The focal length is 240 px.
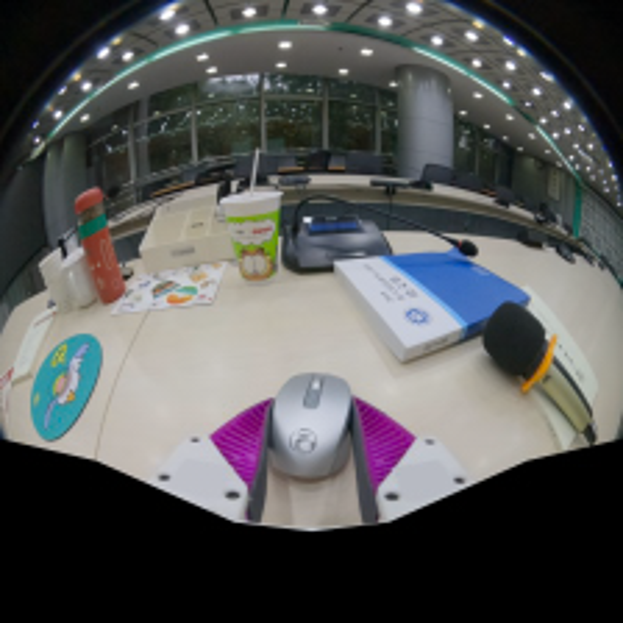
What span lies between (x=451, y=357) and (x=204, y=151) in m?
5.146

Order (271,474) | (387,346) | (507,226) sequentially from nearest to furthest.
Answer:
(271,474)
(387,346)
(507,226)

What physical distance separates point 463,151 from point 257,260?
20.996 feet

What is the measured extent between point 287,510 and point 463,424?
0.168m

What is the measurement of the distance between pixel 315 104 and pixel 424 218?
4.022 meters

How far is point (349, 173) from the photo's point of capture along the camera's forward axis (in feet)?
8.652

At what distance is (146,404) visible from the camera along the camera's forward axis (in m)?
0.191

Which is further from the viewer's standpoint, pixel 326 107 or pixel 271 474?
pixel 326 107

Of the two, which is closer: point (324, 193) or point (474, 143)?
point (324, 193)

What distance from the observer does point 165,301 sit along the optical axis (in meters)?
0.341

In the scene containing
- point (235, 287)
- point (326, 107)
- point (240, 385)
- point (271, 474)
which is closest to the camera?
point (271, 474)

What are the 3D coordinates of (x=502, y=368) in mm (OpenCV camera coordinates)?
(231, 70, 221)

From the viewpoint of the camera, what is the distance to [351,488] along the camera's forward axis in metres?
0.142

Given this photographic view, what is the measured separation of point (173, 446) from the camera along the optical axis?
0.161 meters

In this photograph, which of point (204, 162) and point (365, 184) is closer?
point (365, 184)

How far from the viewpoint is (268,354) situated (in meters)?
0.256

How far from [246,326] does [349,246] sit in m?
0.235

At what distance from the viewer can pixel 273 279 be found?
39.0cm

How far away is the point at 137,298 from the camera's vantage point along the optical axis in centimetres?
35.3

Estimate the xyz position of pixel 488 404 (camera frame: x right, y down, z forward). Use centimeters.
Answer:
(18.1, 9.6, 18.5)

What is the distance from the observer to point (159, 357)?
247 mm

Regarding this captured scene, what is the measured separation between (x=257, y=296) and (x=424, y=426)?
10.90 inches

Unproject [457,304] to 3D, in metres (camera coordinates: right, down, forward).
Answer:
(0.192, -0.008, 0.280)
